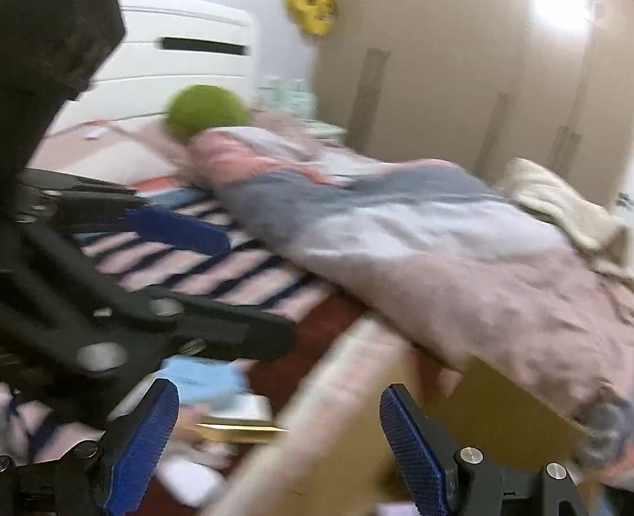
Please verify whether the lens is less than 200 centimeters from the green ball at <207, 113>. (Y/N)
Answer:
Y
